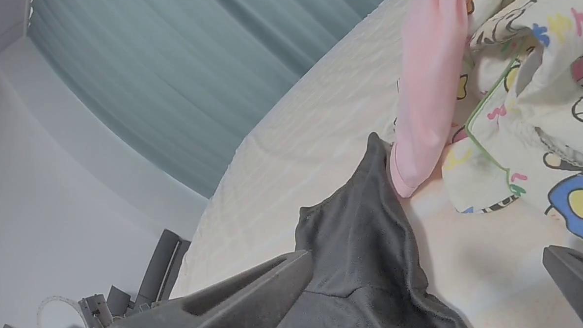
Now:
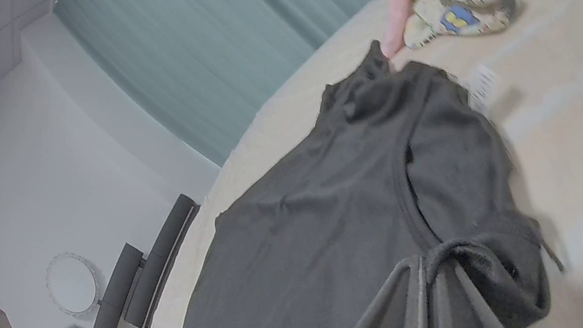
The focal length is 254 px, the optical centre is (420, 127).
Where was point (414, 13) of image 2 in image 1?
[467, 136]
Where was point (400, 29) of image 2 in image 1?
[433, 161]
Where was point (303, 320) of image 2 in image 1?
out of view
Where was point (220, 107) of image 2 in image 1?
[201, 137]
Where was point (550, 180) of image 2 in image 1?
out of view
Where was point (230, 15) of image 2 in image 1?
[204, 38]
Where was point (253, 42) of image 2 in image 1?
[231, 68]
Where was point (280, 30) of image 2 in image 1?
[260, 54]
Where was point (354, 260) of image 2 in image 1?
out of view
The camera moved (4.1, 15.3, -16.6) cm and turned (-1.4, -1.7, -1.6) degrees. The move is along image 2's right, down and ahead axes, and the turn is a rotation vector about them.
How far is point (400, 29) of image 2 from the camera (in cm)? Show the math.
In image 1: (433, 161)
Lens distortion: small
With the camera's turn undone = (433, 161) rotated by (1.4, 1.7, 1.6) degrees = (440, 155)
Disparity in y = 155 - 29 = 126 px
Pixels from centre = 155 - 127 = 28 px
Depth = (focal length * move down - pixels from centre * move ahead) / disparity = (254 * 15.3 - 28 * (-16.6)) / 126 = (3886.2 - (-464.8)) / 126 = 4351 / 126 = 34.5 cm
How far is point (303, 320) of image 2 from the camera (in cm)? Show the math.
In image 1: out of view, so can't triangulate
Depth ≈ 14.5 cm
